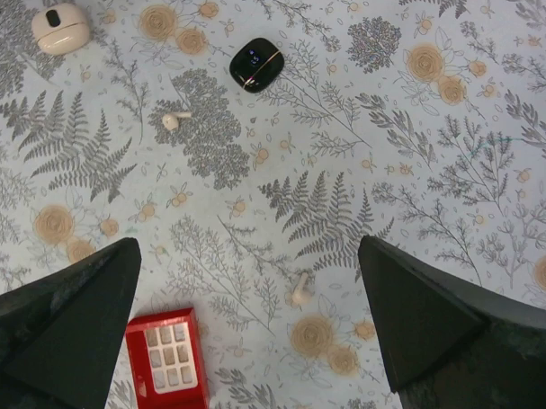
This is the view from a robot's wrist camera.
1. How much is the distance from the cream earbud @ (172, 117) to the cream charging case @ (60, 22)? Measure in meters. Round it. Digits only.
0.14
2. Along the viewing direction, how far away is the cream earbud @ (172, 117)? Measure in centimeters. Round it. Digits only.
39
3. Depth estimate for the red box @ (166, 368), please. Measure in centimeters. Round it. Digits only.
40
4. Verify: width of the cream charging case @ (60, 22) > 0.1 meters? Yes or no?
no
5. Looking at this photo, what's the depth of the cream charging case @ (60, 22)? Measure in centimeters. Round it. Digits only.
38
